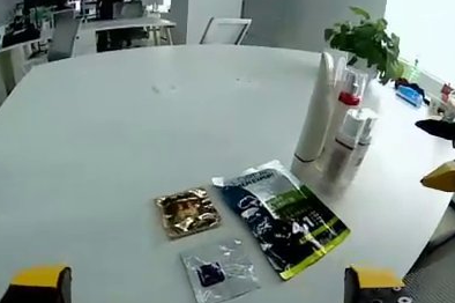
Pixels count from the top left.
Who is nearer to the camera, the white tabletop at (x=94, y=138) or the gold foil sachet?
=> the gold foil sachet
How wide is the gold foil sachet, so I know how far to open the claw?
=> about 6.2 centimeters
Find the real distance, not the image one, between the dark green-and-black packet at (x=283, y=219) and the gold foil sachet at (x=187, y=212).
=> about 11.3 centimeters
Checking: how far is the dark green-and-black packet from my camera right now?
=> about 27.1 centimeters
